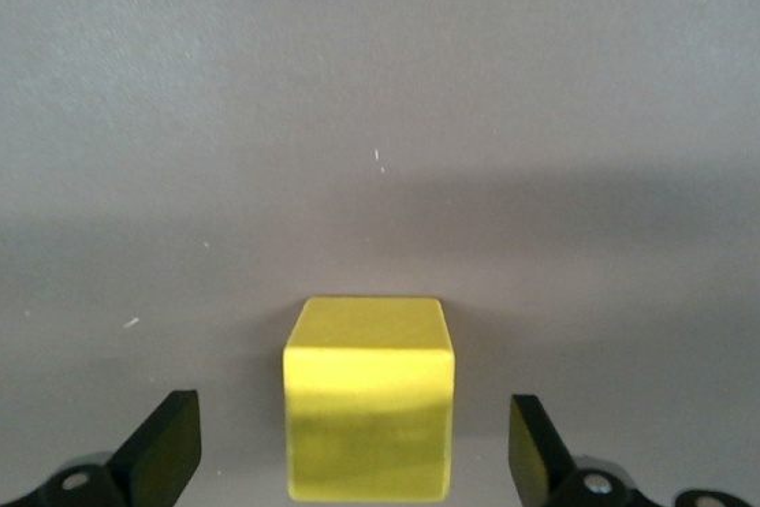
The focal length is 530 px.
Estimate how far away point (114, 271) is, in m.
0.20
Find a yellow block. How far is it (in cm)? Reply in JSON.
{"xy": [368, 360], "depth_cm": 14.9}
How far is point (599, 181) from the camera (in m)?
0.19
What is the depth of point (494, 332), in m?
0.20
